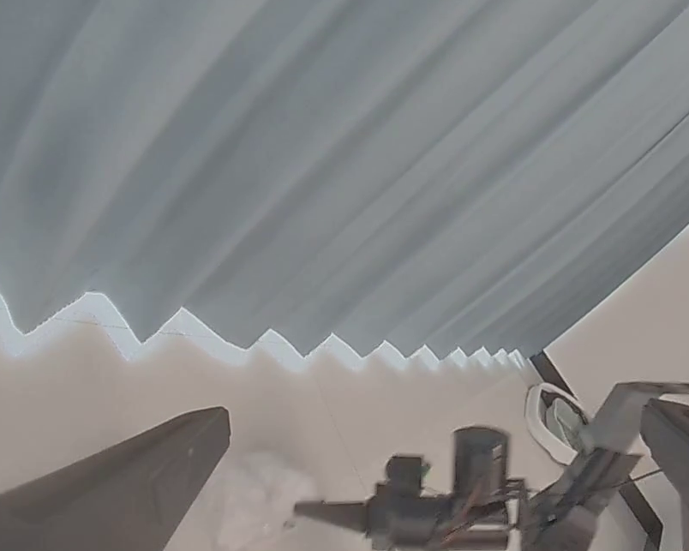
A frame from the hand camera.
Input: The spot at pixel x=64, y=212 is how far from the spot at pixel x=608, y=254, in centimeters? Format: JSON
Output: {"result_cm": 154.9}
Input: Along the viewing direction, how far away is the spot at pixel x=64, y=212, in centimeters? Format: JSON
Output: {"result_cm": 56.3}
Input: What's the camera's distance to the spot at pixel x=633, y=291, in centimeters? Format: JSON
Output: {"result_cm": 179.5}
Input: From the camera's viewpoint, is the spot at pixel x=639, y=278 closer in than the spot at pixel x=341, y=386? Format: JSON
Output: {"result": false}
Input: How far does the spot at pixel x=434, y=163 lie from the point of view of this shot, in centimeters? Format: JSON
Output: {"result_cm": 71.0}
